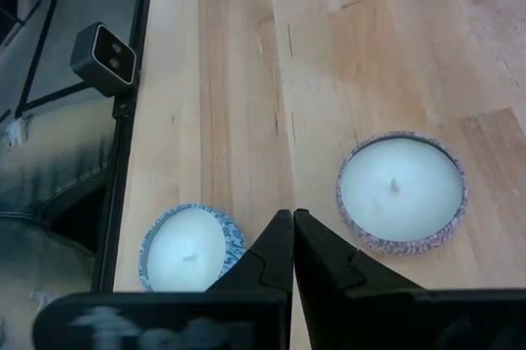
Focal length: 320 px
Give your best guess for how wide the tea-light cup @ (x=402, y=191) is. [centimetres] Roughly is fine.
Maybe 6 centimetres.
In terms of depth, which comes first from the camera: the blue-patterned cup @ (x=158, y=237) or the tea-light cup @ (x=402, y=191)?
It looks like the tea-light cup is nearer.
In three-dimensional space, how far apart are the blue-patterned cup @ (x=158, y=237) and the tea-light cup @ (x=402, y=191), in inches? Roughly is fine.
Straight line: 6 inches.
